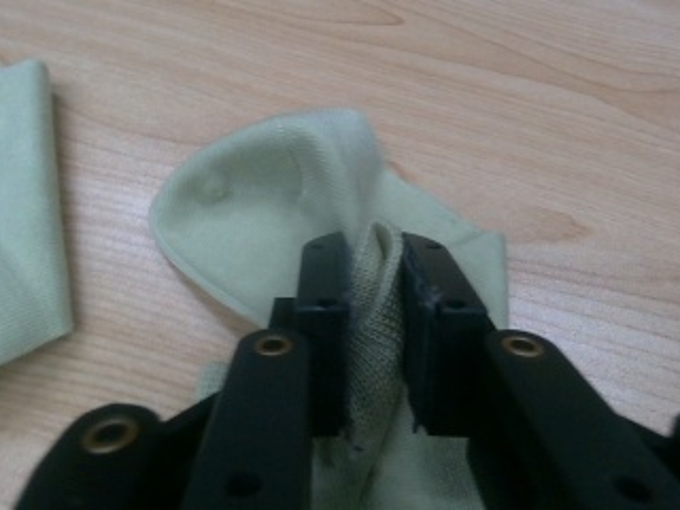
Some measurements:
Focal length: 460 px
Question: What distance separates point (500, 355) from the camera? In inches, please.
Answer: 2.7 inches

Question: Quick sanity check: point (570, 394) more than 1.4 inches out from the camera? True or false?
Answer: true

Question: What depth would a depth sensor at the camera report for point (309, 307)? In inches, please.
Answer: 2.9 inches

Question: Which of the two, point (483, 321) or point (494, 88), is further from the camera?
Answer: point (494, 88)

